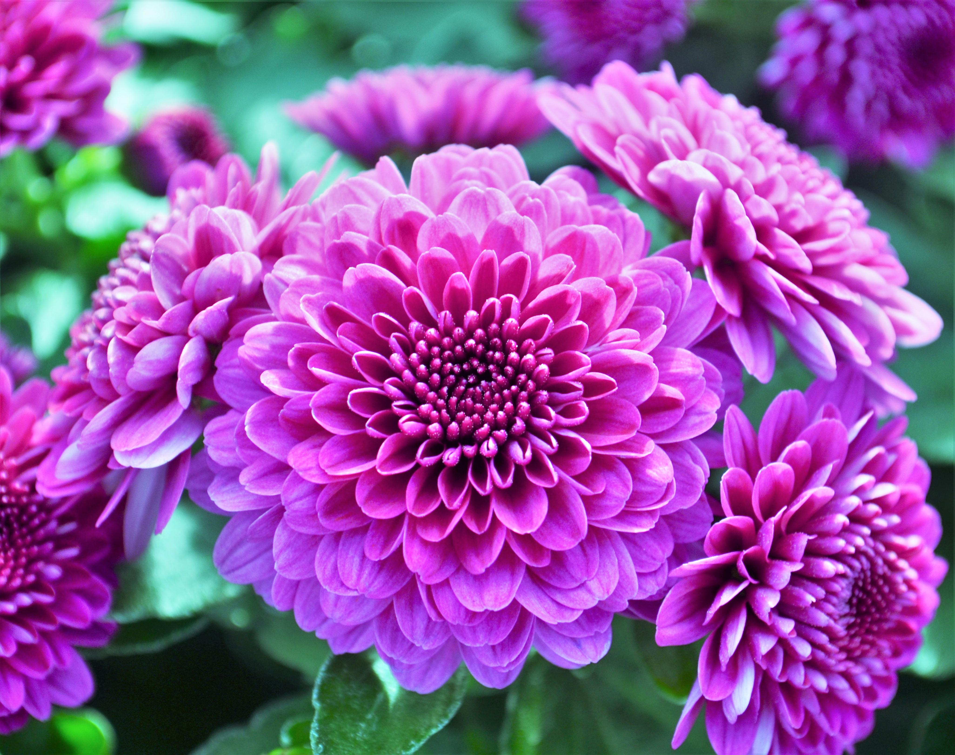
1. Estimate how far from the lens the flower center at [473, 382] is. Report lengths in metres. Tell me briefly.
The camera is 0.168 metres from the flower center at [473, 382].
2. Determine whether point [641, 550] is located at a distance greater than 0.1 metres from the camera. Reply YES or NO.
YES
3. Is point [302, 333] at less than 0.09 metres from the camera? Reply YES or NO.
NO
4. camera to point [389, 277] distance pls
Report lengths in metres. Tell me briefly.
Somewhere near 0.164 metres.
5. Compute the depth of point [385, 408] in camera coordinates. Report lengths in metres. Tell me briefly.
0.165 metres, roughly.
